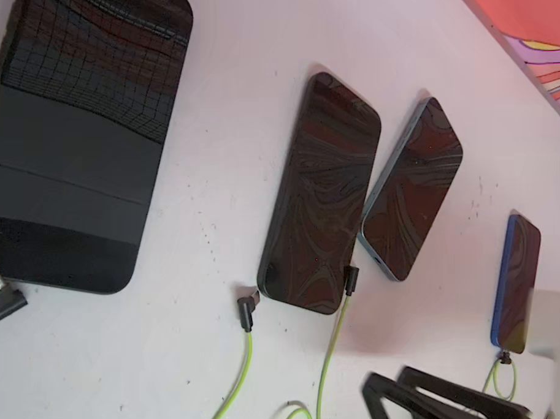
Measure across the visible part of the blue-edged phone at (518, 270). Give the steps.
Real span ≈ 14.9 cm
Edge pixels: (506, 350), (526, 218)
Apparent span = sqrt((526 - 506)^2 + (350 - 218)^2) = 134 px
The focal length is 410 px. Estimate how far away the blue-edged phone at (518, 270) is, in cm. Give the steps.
Depth = focal length * real span / apparent span = 410 * 14.9 / 134 = 45.6 cm
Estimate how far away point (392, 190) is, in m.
0.33
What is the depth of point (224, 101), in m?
0.24
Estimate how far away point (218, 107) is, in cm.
23.7
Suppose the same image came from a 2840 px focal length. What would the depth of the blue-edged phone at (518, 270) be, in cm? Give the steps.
Depth = focal length * real span / apparent span = 2840 * 14.9 / 134 = 315.8 cm
